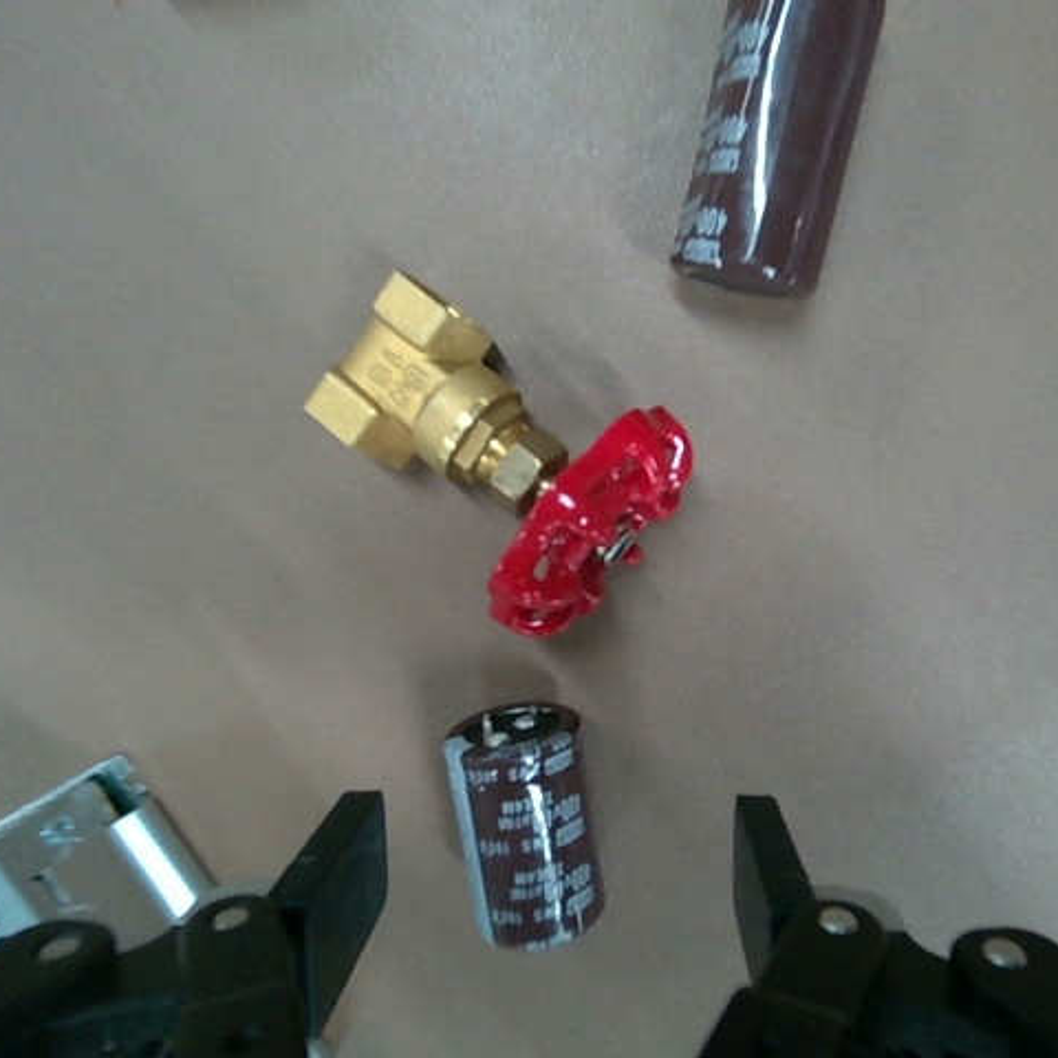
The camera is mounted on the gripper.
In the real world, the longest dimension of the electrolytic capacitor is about 5 cm.
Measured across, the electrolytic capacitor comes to 3 cm.
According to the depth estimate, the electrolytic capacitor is 18 cm from the camera.
